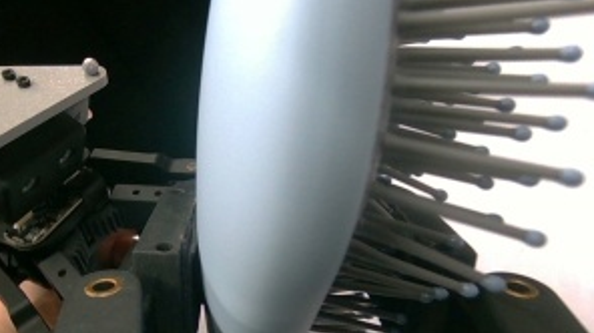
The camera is 18.7 centimetres above the table.
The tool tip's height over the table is 12.4 centimetres.
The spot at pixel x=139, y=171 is 12.8 centimetres above the table.
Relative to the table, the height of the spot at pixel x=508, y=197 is 0.0 centimetres.
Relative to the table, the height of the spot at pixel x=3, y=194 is 16.0 centimetres.
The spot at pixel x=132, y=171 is 12.9 centimetres above the table.
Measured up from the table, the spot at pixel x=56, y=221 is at 13.8 centimetres.
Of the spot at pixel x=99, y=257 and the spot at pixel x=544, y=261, the spot at pixel x=544, y=261 is lower.
